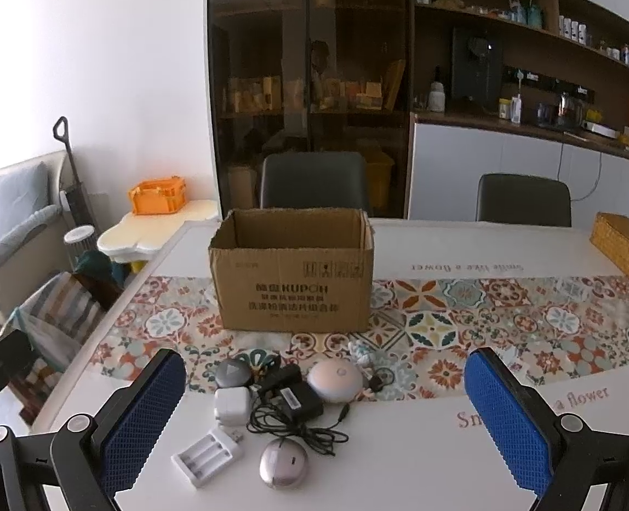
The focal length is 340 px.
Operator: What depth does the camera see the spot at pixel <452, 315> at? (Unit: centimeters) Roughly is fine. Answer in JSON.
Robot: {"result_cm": 55}
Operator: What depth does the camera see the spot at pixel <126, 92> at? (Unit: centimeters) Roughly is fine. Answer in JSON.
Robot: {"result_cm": 157}
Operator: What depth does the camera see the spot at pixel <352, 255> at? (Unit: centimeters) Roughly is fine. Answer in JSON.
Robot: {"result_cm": 45}
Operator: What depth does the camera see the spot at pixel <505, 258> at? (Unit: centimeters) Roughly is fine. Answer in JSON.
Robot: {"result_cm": 71}
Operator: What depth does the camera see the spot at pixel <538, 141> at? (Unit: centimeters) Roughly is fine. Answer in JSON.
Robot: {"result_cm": 114}
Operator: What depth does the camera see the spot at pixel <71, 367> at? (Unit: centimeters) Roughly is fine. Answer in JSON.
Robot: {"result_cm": 43}
